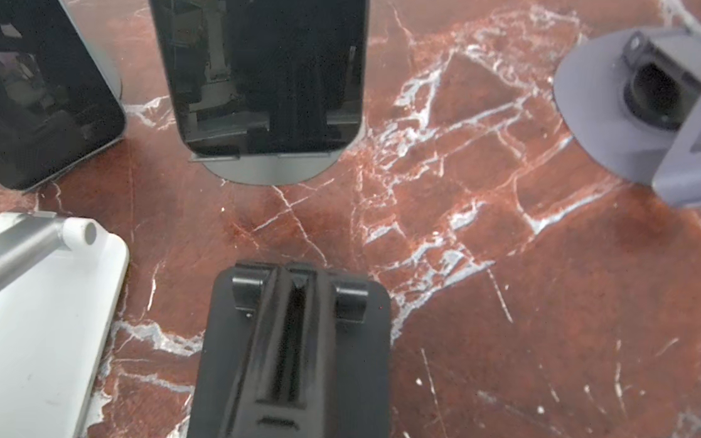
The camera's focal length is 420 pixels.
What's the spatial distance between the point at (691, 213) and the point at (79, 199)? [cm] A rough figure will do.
27 cm
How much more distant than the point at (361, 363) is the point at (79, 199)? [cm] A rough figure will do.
4 cm
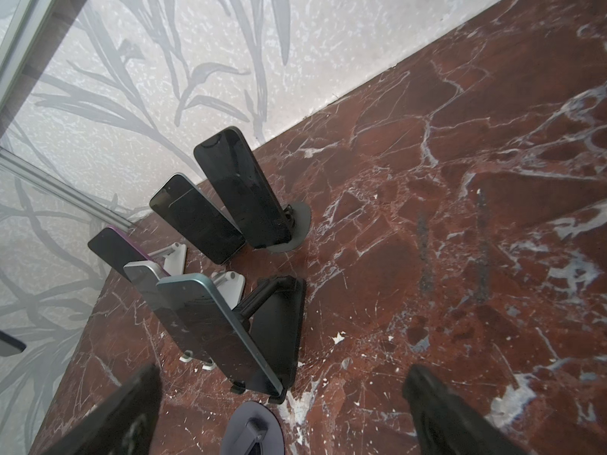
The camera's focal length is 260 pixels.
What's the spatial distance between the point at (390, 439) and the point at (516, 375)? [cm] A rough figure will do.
10 cm
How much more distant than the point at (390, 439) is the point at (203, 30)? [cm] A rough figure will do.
22 cm
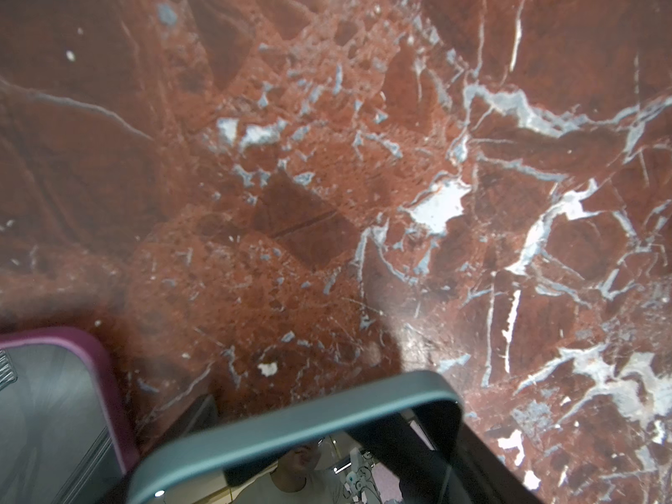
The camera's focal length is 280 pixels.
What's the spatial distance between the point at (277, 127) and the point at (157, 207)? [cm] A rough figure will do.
4 cm
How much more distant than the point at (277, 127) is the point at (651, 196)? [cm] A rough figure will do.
3 cm
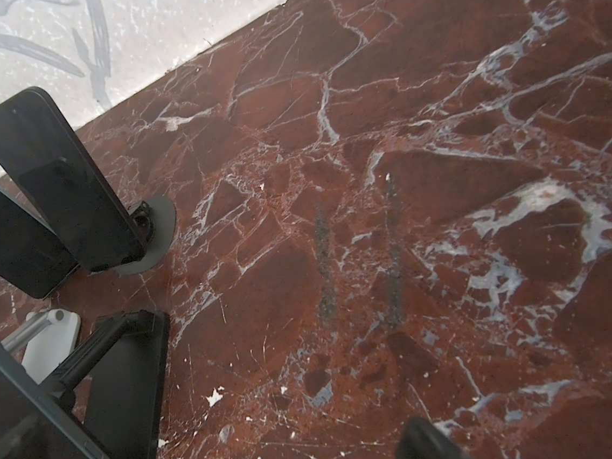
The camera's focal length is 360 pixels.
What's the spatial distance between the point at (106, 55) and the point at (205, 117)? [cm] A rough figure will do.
21 cm
